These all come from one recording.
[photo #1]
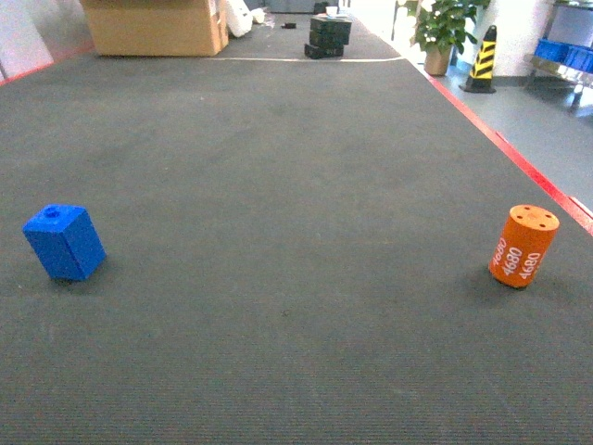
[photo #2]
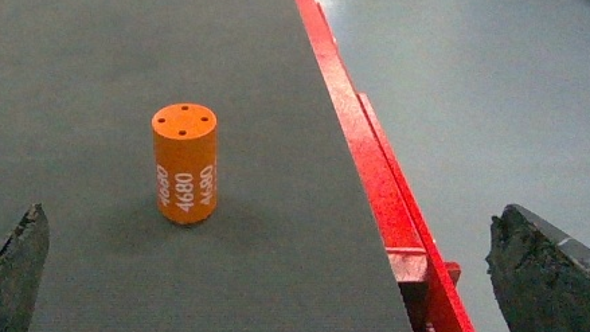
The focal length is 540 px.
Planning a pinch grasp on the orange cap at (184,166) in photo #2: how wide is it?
4 centimeters

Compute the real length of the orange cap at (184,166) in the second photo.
9 centimeters

